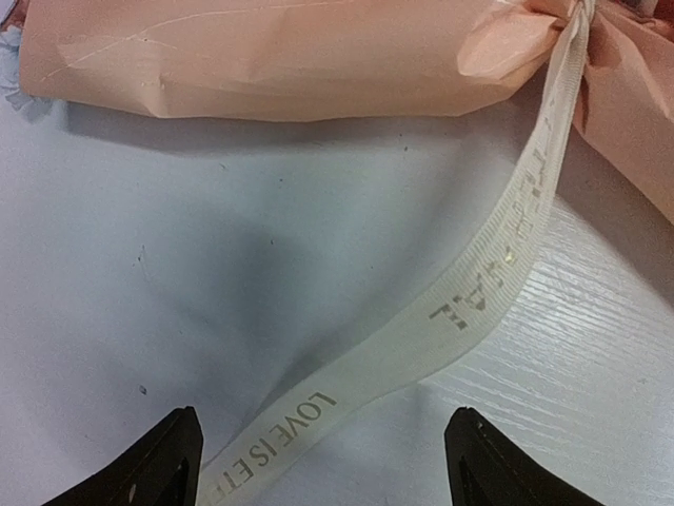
The depth of the spot at pixel (325, 157) is 0.137 m.
The distance from the camera to the paper seen at (295, 53) is 0.089 m.
The range from the camera to the spot at pixel (345, 160) is 0.135 m.
